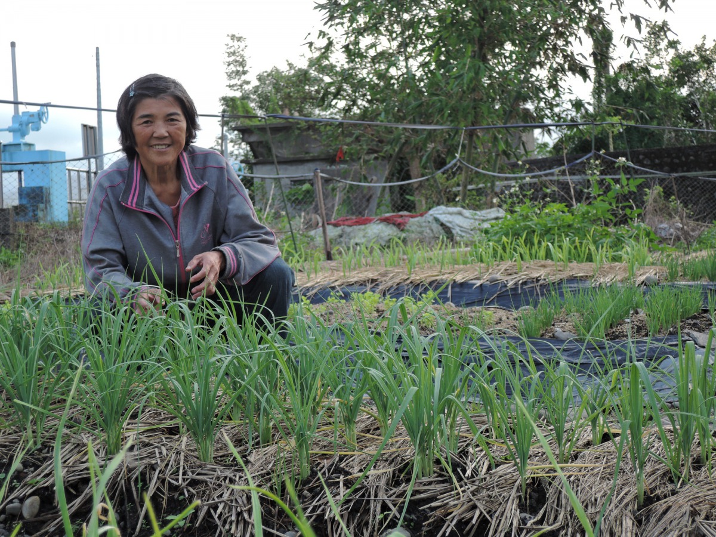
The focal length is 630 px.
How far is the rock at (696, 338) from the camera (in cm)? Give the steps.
Edges: (683, 331), (708, 336)
True span ≈ 10.4 cm
Span in the image = √((708 − 683)² + (336 − 331)²) = 25 px
Depth = focal length × true span / span in the image = 630 × 10.4 / 25 = 262.1 cm
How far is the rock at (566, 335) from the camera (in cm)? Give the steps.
Edges: (554, 329), (576, 337)
True span ≈ 10.1 cm
Span in the image = √((576 − 554)² + (337 − 329)²) = 23 px
Depth = focal length × true span / span in the image = 630 × 10.1 / 23 = 276.7 cm
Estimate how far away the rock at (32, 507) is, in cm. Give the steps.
Edges: (31, 495), (31, 519)
True span ≈ 4.5 cm
Span in the image = 519 − 495 = 24 px
Depth = focal length × true span / span in the image = 630 × 4.5 / 24 = 118.1 cm
